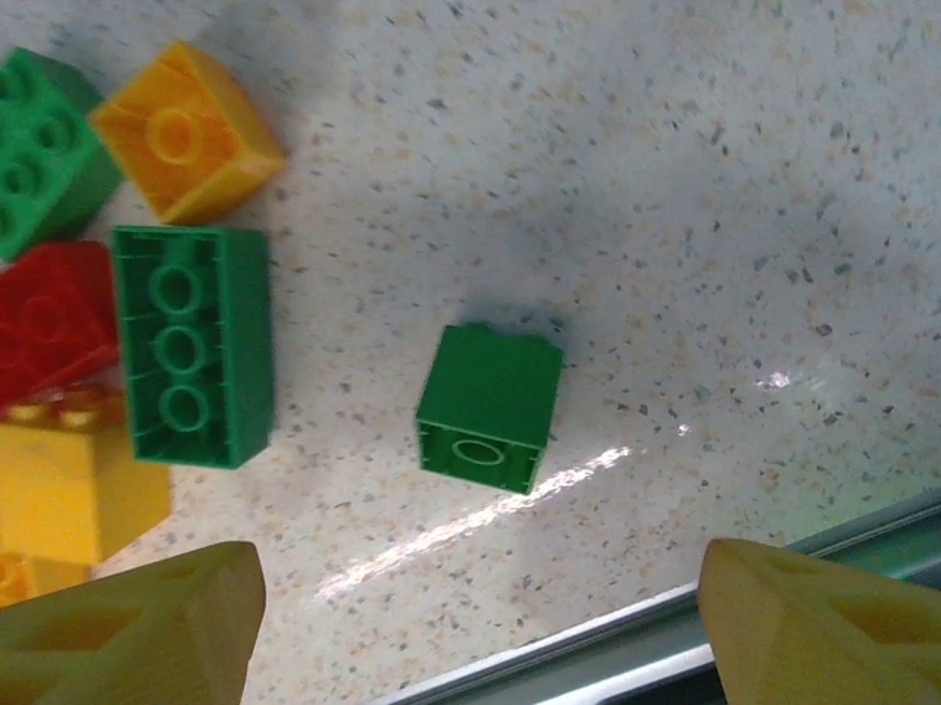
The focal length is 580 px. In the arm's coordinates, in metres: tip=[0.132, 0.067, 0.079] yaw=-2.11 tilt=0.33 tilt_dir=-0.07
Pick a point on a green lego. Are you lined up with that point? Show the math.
Green lego: at (488, 400)
Where the gripper would land: (513, 459)
Offset right in the image ≈ -0.005 m
Offset up in the image ≈ 0.017 m
Image right, in the arm's axes = (cos(yaw), sin(yaw)) = (cos(-2.11), sin(-2.11)) = (-0.513, -0.858)
Image up, in the arm's axes = (-sin(yaw), cos(yaw)) = (0.858, -0.513)
Move = offset right × image right + offset up × image up = -0.005 × (-0.513, -0.858) + 0.017 × (0.858, -0.513) = (0.017, -0.004) m
Target = tip + move = (0.132, 0.067) + (0.017, -0.004) = (0.149, 0.063) m
Length of the move = √(0.017² + (-0.004)²) = 0.017 m
Lined up (within 0.02 m)? 0.017 < 0.02, so yes
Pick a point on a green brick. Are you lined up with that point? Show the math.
Green brick: at (61, 175)
Where the gripper would land: (513, 459)
Offset right in the image ≈ -0.120 m
Offset up in the image ≈ 0.074 m
Image right, in the arm's axes = (cos(yaw), sin(yaw)) = (cos(-2.11), sin(-2.11)) = (-0.513, -0.858)
Image up, in the arm's axes = (-sin(yaw), cos(yaw)) = (0.858, -0.513)
Move = offset right × image right + offset up × image up = -0.120 × (-0.513, -0.858) + 0.074 × (0.858, -0.513) = (0.125, 0.065) m
Target = tip + move = (0.132, 0.067) + (0.125, 0.065) = (0.257, 0.132) m
Length of the move = √(0.125² + 0.065²) = 0.141 m
Lined up (within 0.02 m)? 0.141 ≥ 0.02, so no
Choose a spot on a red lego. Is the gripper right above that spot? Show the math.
Red lego: at (56, 300)
Where the gripper would land: (513, 459)
Offset right in the image ≈ -0.123 m
Offset up in the image ≈ 0.040 m
Image right, in the arm's axes = (cos(yaw), sin(yaw)) = (cos(-2.11), sin(-2.11)) = (-0.513, -0.858)
Image up, in the arm's axes = (-sin(yaw), cos(yaw)) = (0.858, -0.513)
Move = offset right × image right + offset up × image up = -0.123 × (-0.513, -0.858) + 0.040 × (0.858, -0.513) = (0.097, 0.085) m
Target = tip + move = (0.132, 0.067) + (0.097, 0.085) = (0.229, 0.152) m
Length of the move = √(0.097² + 0.085²) = 0.129 m
Lined up (within 0.02 m)? 0.129 ≥ 0.02, so no
